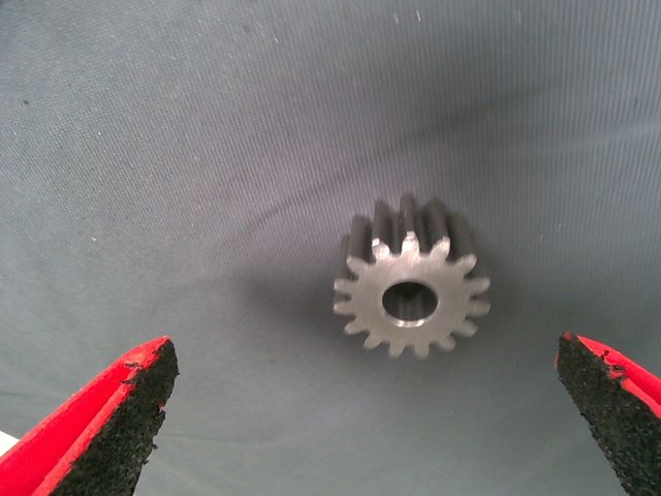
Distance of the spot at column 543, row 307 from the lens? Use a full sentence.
Along the camera's viewing axis, the spot at column 543, row 307 is 13.2 cm out.
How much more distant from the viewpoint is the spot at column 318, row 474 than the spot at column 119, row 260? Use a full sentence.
Relative to the camera, the spot at column 318, row 474 is deeper than the spot at column 119, row 260 by 5.9 cm.
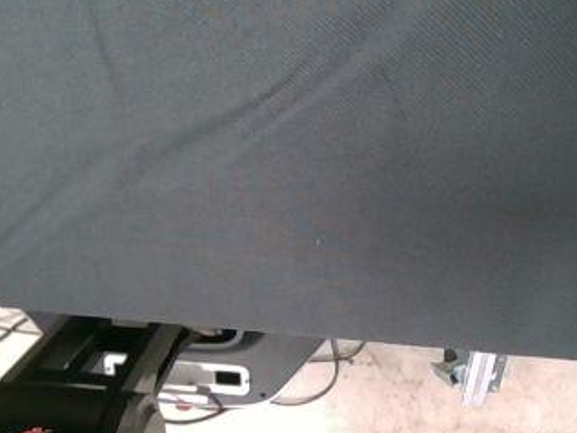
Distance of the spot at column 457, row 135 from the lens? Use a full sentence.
Along the camera's viewing axis, the spot at column 457, row 135 is 19.6 cm out.
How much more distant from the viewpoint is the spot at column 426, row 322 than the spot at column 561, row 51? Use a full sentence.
Relative to the camera, the spot at column 426, row 322 is deeper than the spot at column 561, row 51 by 4.9 cm.
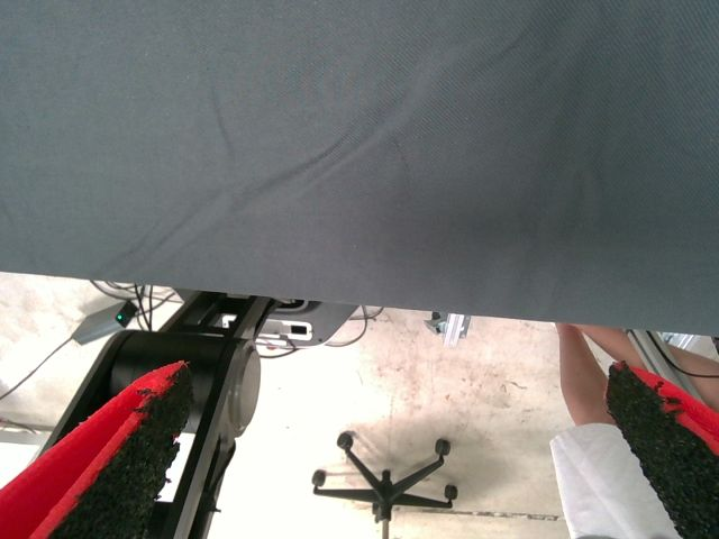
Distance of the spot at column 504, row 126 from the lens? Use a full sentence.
Along the camera's viewing axis, the spot at column 504, row 126 is 17.9 cm out.
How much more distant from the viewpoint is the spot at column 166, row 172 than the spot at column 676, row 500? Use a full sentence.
Relative to the camera, the spot at column 166, row 172 is deeper than the spot at column 676, row 500 by 12.5 cm.
